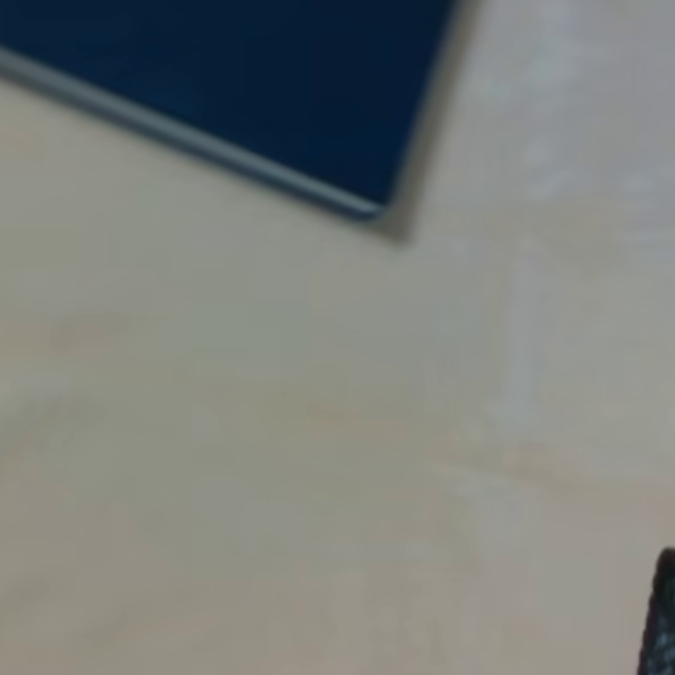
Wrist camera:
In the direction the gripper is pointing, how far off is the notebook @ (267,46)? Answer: About 10.3 inches.
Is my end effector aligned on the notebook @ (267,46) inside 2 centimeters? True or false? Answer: False.
